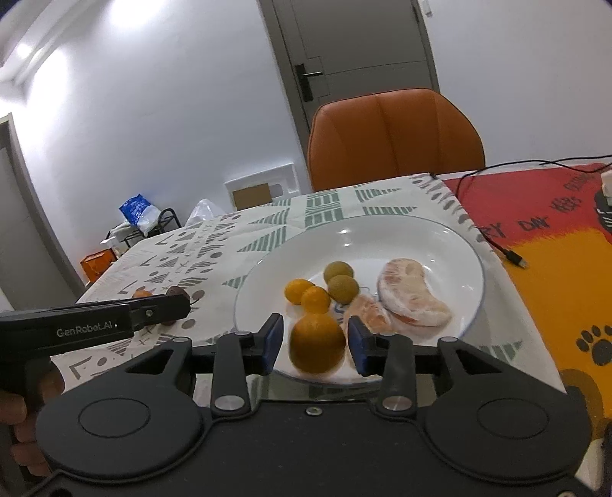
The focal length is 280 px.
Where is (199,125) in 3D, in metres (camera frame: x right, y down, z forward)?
(-0.736, -0.815, 1.593)

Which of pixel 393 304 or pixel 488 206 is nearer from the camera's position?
pixel 393 304

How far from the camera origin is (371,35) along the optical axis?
4.135 feet

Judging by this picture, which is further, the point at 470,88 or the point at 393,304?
the point at 470,88

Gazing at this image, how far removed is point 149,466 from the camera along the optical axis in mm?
33

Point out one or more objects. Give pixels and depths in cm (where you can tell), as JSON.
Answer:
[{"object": "blurred orange", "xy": [318, 346], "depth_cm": 12.5}, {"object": "black cable", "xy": [509, 254]}]

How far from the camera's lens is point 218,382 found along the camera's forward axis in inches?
2.52

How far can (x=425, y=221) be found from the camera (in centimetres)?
27.2

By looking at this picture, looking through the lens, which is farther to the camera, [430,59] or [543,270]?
[430,59]

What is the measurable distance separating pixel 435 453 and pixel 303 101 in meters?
1.73

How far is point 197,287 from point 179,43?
5.946 feet

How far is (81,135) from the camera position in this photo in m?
1.58

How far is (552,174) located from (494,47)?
0.74 meters

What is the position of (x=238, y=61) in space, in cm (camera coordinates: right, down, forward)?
(-44.8, -113.9, 138.1)

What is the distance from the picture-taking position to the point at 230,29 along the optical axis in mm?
1266

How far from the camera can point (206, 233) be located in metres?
0.51

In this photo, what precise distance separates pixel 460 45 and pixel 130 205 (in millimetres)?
2228

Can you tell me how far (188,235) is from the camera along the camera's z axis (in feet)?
1.75
